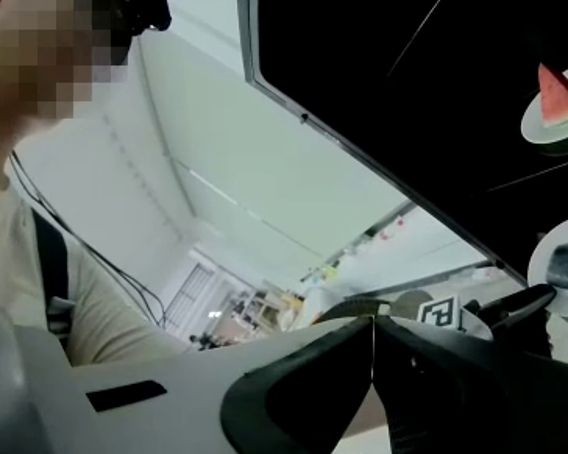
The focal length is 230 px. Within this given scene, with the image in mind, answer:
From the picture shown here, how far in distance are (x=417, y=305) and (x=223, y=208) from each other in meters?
2.529

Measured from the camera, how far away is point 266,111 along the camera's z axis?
46.30 inches

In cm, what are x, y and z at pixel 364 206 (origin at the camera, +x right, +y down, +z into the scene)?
(46.1, -11.7, 131.6)

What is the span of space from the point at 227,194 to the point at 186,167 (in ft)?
1.976

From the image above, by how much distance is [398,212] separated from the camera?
4.005ft

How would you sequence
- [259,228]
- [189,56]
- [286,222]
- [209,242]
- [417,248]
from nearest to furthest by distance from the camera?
1. [417,248]
2. [189,56]
3. [286,222]
4. [259,228]
5. [209,242]

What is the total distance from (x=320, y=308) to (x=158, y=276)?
3649 millimetres

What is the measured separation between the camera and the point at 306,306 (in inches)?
87.44

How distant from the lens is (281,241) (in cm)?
262.8

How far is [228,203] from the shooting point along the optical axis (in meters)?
2.658

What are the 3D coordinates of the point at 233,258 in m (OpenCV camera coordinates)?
(-0.953, 0.578, 4.622)

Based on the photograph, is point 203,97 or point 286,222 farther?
point 286,222

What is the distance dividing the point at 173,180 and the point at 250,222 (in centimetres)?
126.0

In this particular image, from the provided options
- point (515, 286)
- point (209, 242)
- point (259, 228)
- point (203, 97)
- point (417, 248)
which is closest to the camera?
point (515, 286)

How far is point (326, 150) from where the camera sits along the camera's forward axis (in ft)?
3.698

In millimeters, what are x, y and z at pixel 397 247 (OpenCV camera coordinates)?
(594, 119, 1158)

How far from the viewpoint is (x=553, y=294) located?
0.160 m

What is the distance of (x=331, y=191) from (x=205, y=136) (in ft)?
3.582

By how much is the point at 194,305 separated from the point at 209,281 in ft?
1.851

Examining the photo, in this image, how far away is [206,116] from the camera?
156.7cm

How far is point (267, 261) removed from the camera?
366.4 centimetres

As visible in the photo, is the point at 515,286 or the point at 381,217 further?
the point at 381,217
